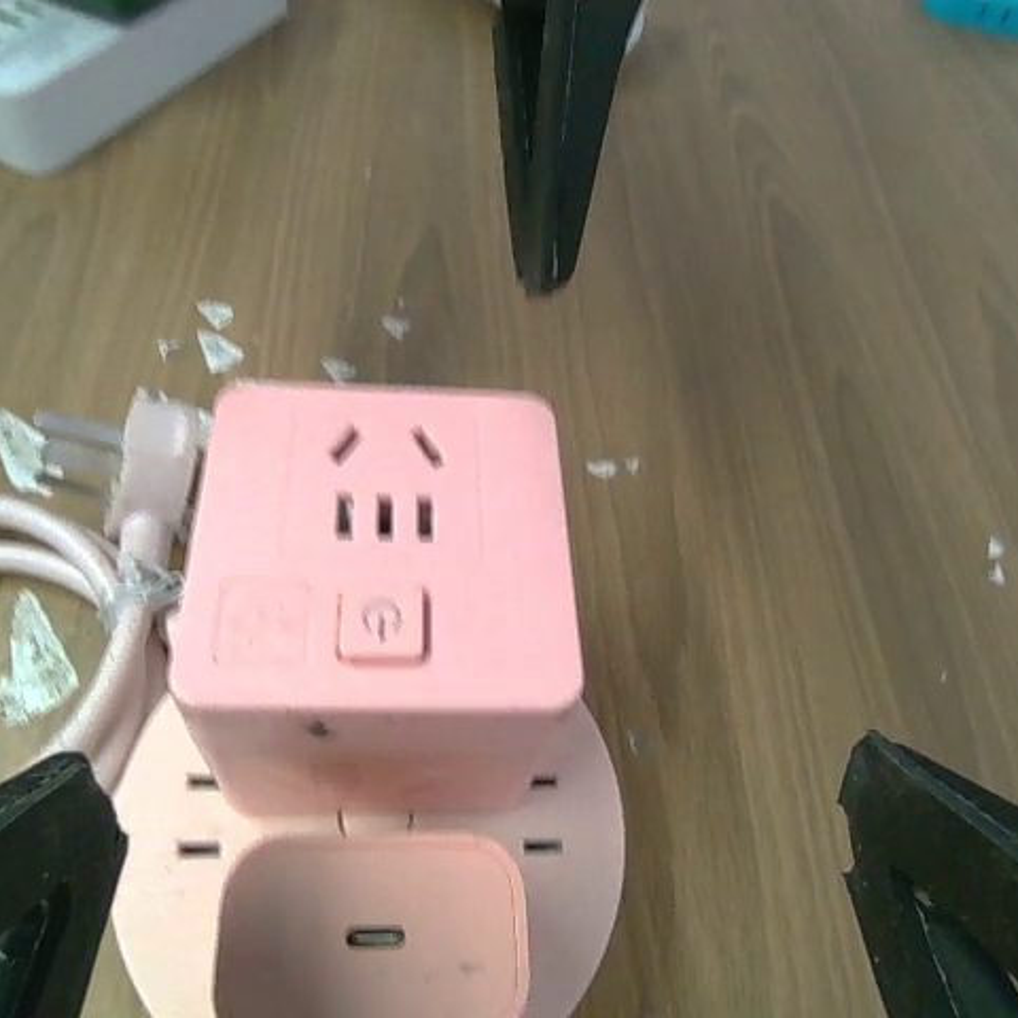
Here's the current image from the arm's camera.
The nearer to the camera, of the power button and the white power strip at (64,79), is the power button.
